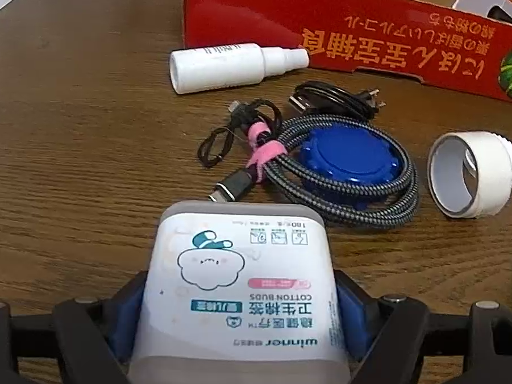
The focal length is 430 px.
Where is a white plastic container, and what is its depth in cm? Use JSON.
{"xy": [198, 69], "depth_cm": 26.5}
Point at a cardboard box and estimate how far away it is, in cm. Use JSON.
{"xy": [362, 4], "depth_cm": 27.7}
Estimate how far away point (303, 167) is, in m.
0.20
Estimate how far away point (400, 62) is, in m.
0.31
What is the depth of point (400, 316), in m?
0.09
